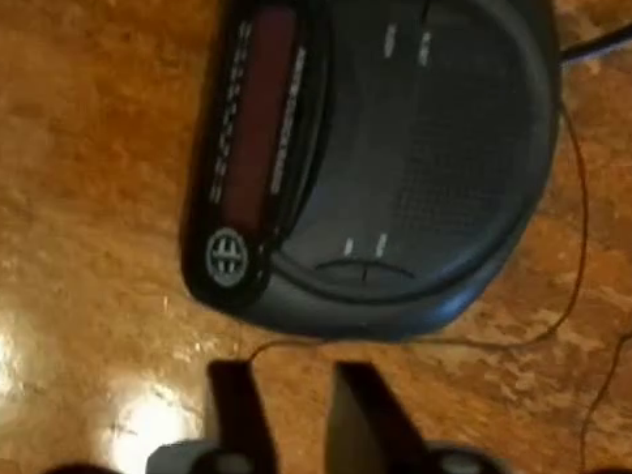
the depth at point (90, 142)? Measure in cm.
Approx. 33.5 cm
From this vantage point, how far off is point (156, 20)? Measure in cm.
Approx. 33.1 cm
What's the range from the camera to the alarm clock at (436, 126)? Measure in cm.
Approx. 30.8 cm
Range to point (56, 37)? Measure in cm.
Approx. 32.5 cm
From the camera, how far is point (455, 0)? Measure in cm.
Approx. 30.3 cm
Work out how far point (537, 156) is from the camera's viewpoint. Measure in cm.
Approx. 32.1 cm
